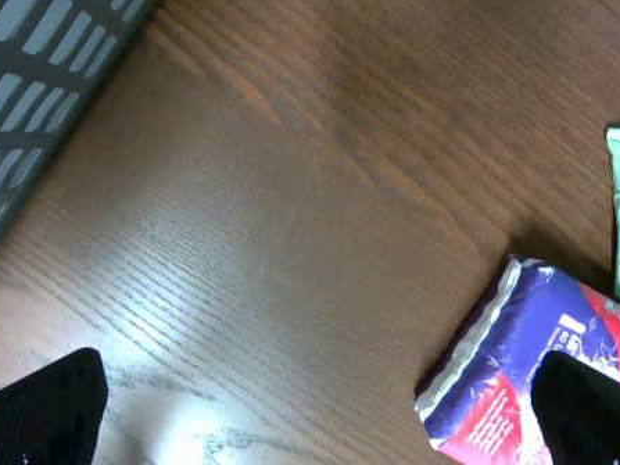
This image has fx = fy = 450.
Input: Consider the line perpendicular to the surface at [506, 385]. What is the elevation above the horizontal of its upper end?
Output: 76°.
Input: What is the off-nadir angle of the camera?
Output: 8°.
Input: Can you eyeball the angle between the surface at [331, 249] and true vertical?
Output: 90°.
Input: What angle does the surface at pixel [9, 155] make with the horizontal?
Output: 83°.
